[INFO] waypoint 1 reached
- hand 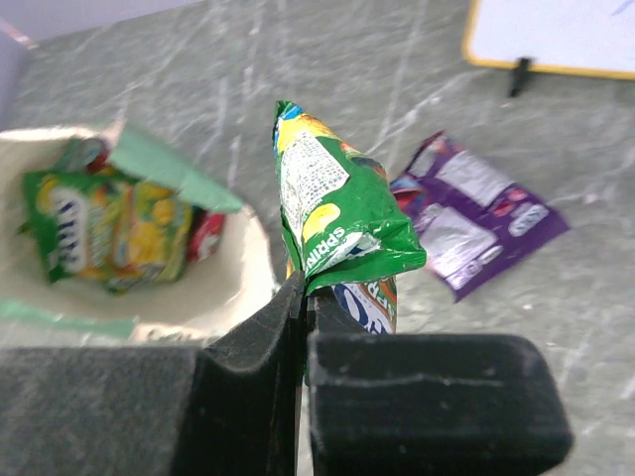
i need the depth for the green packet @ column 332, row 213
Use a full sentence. From where the picture was taken, the green packet @ column 332, row 213 is about 13.2 centimeters away.
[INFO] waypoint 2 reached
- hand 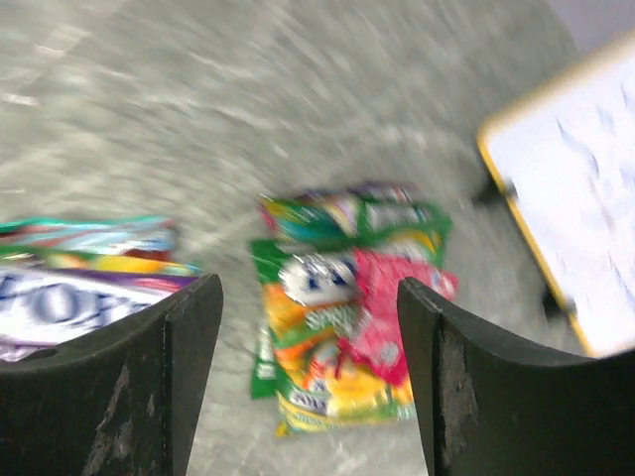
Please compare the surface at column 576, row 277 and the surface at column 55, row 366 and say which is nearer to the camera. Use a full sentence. In this photo, of the surface at column 576, row 277 and the surface at column 55, row 366, the one closer to the camera is the surface at column 55, row 366.
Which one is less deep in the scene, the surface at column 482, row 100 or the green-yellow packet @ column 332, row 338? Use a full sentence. For the surface at column 482, row 100 versus the green-yellow packet @ column 332, row 338, closer to the camera is the green-yellow packet @ column 332, row 338.
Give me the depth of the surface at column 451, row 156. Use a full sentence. The z-distance from the camera to the surface at column 451, row 156 is 38.8 centimeters.
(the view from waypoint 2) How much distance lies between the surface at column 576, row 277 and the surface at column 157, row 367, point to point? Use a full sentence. The surface at column 157, row 367 lies at a distance from the surface at column 576, row 277 of about 43.0 centimeters.
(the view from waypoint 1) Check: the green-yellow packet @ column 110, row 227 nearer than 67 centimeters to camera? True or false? True
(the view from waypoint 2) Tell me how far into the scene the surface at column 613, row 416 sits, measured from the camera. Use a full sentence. The z-distance from the camera to the surface at column 613, row 416 is 4.3 centimeters.
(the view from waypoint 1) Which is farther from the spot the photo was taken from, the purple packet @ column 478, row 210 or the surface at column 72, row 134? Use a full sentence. Seen from the camera, of the purple packet @ column 478, row 210 and the surface at column 72, row 134 the further one is the purple packet @ column 478, row 210.
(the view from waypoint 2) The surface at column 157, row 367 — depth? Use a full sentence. The z-distance from the camera to the surface at column 157, row 367 is 8.9 centimeters.
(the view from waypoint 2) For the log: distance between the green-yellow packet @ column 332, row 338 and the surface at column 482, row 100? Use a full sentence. The distance of the green-yellow packet @ column 332, row 338 from the surface at column 482, row 100 is about 30.1 centimeters.
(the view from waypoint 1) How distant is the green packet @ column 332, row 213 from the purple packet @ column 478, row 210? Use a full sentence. The distance from the purple packet @ column 478, row 210 to the green packet @ column 332, row 213 is 27.6 centimeters.
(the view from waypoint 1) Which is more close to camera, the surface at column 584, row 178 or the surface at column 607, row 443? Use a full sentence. Out of the surface at column 584, row 178 and the surface at column 607, row 443, closest to the camera is the surface at column 607, row 443.
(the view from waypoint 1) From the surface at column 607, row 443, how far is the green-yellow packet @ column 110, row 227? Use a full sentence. The real-world distance between the surface at column 607, row 443 and the green-yellow packet @ column 110, row 227 is approximately 49.9 centimeters.
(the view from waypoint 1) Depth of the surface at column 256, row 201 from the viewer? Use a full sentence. From where the picture was taken, the surface at column 256, row 201 is about 48.8 centimeters away.
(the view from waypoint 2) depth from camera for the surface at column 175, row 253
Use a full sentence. Judging by eye, the surface at column 175, row 253 is 28.8 centimeters from the camera.
